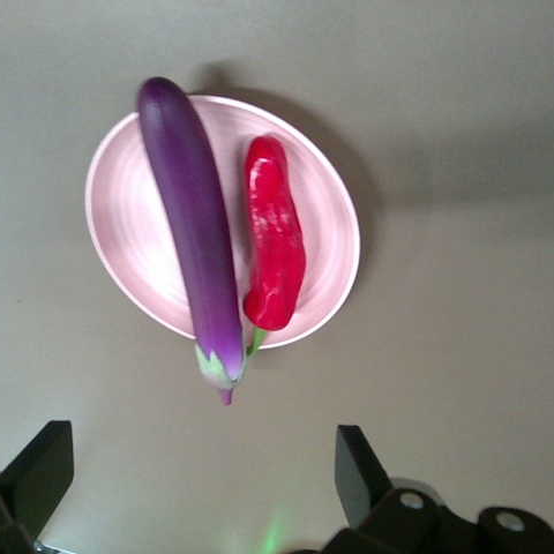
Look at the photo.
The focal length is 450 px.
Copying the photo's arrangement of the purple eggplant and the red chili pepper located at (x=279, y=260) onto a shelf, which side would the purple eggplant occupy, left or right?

left

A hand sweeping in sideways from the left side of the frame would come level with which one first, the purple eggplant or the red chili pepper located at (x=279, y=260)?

the purple eggplant

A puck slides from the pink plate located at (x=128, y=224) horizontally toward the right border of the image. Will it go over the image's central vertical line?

yes

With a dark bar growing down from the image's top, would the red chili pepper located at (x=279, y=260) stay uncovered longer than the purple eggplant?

yes

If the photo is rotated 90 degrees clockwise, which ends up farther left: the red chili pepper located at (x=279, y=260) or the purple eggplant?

the red chili pepper

